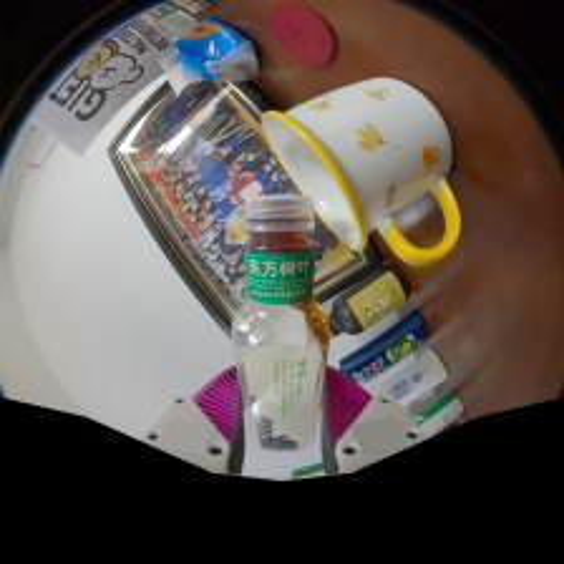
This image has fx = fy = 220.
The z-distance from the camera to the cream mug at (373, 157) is 8 centimeters.
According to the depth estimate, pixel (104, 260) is 47 centimeters from the camera.
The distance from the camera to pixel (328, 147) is 7 centimeters.
